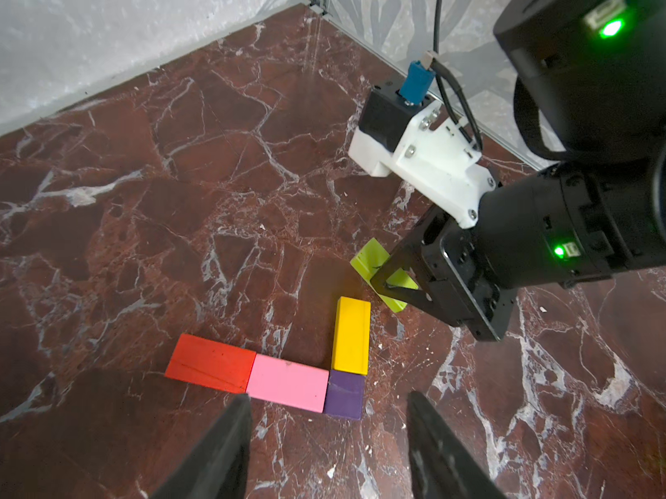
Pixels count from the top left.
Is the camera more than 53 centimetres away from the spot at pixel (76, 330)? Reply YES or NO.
NO
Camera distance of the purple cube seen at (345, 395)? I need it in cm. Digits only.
22.2
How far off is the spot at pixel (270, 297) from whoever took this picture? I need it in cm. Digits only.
25.7
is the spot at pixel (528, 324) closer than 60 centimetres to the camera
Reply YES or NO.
YES
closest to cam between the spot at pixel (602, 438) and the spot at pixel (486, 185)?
spot at pixel (486, 185)
